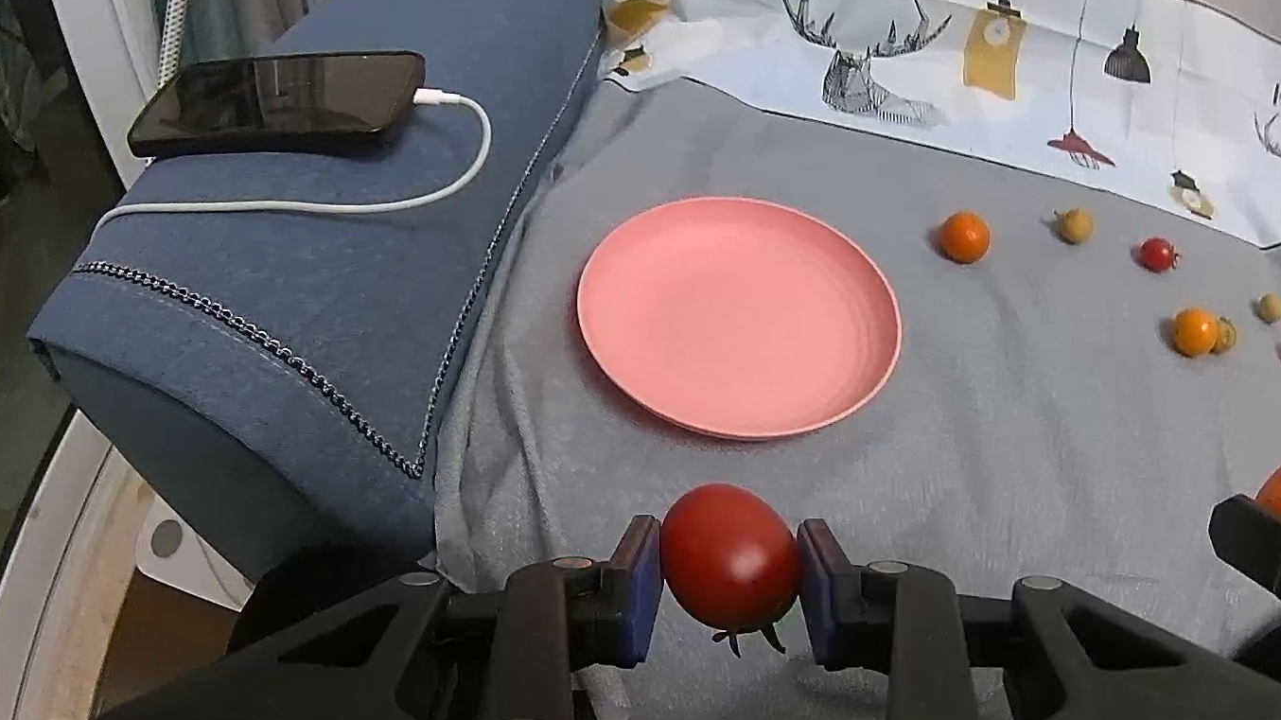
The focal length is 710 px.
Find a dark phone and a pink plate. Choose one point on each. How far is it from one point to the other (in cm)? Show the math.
Dark phone: at (328, 100), depth: about 28.7 cm
Pink plate: at (739, 318), depth: about 44.9 cm
Difference in the image plane: about 22.6 cm
Depth difference = 44.9 - 28.7 = 16.2 cm
Total distance = sqrt(difference in the image plane^2 + depth difference^2) = sqrt(22.6^2 + 16.2^2) = 27.8 cm
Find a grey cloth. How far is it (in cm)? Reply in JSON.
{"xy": [1038, 430], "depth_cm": 42.5}
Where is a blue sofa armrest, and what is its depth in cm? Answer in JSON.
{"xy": [271, 365], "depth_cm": 22.8}
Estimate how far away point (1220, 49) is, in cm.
63.9
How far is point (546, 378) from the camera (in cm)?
39.3
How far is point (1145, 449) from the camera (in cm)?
42.2
